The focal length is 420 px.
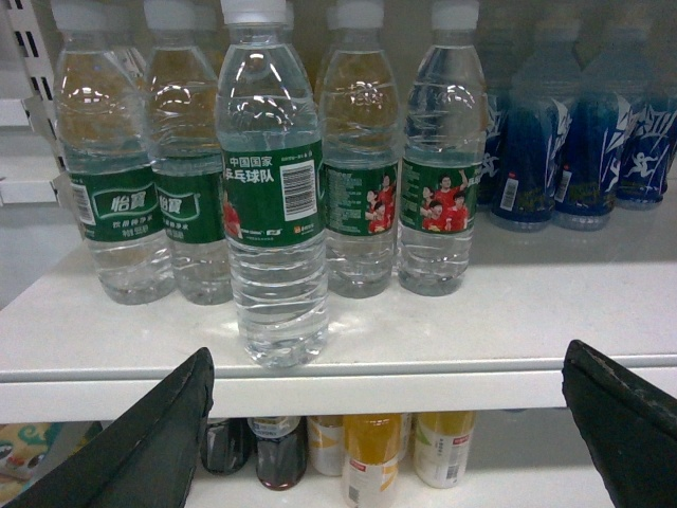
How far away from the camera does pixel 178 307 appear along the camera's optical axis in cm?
35.8

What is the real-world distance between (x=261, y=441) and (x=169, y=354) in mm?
221

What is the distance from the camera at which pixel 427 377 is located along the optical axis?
0.298 meters

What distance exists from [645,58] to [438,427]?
443mm

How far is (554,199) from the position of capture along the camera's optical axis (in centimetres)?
50.1

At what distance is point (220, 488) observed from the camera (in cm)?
52.3

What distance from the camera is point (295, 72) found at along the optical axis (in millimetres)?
221

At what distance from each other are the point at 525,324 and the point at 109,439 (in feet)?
1.077

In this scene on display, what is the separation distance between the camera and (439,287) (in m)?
0.370

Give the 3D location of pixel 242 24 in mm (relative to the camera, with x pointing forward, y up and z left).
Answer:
(205, 117, 51)

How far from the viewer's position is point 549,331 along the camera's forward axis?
332mm

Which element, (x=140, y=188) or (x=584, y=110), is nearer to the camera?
(x=140, y=188)

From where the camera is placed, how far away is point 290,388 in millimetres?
293

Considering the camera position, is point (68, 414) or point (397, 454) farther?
point (397, 454)

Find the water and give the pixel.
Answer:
(273, 191)

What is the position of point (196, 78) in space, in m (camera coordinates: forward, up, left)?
(0.289, 0.128, 0.103)

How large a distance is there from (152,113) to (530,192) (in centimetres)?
38.5

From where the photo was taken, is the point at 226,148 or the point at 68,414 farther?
the point at 68,414
